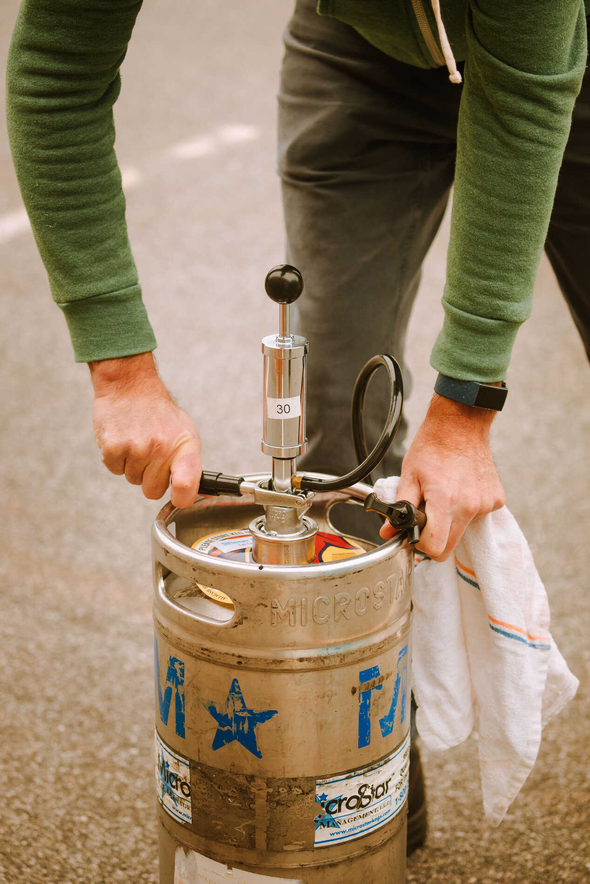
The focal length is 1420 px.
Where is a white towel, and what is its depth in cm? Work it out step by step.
Pixel: (486, 652)
Opposite edges: (468, 527), (500, 821)
Apparent size = √((500 - 468)² + (821 - 527)²) = 296 px
Physical size ≈ 29.4 cm
Depth = focal length × physical size / apparent size = 1420 × 29.4 / 296 = 141.0 cm
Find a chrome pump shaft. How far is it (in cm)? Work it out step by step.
Pixel: (283, 381)
Opposite edges: (283, 491), (285, 264)
Apparent size = √((285 - 283)² + (491 - 264)²) = 227 px
Physical size ≈ 20.4 cm
Depth = focal length × physical size / apparent size = 1420 × 20.4 / 227 = 127.6 cm
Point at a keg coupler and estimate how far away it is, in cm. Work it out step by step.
Pixel: (292, 442)
Opposite edges: (297, 270), (305, 561)
Apparent size = √((305 - 297)² + (561 - 270)²) = 291 px
Physical size ≈ 26.5 cm
Depth = focal length × physical size / apparent size = 1420 × 26.5 / 291 = 129.3 cm
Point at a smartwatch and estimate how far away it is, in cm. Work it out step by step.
Pixel: (472, 392)
Opposite edges: (434, 385), (505, 399)
Apparent size = √((505 - 434)² + (399 - 385)²) = 72 px
Physical size ≈ 6.7 cm
Depth = focal length × physical size / apparent size = 1420 × 6.7 / 72 = 132.1 cm
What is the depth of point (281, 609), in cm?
121.5
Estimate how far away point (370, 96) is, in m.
1.540
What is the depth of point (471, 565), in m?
1.388
